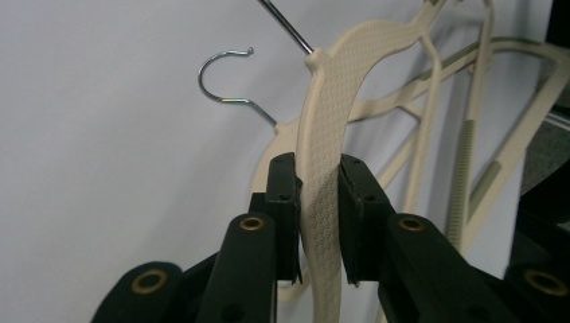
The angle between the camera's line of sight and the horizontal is 63°.
